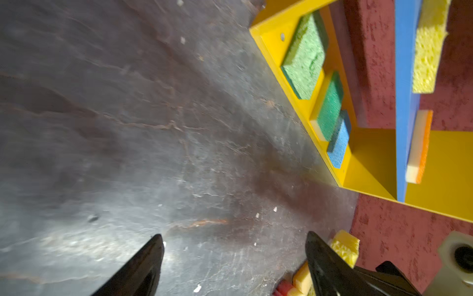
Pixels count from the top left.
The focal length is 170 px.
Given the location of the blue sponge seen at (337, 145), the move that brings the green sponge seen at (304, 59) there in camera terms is 14.3 cm to the right, 11.5 cm down and 15.3 cm forward.
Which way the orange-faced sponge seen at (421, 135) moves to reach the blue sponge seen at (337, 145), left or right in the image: left.
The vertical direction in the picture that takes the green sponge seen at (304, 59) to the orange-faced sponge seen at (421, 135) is down.
